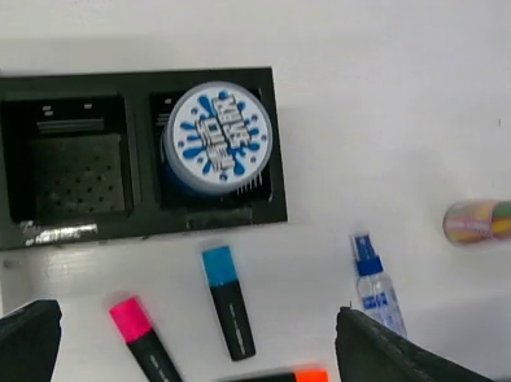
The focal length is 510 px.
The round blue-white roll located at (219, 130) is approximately 2.5 inches in width.
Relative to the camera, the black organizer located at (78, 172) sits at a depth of 16.4 inches.
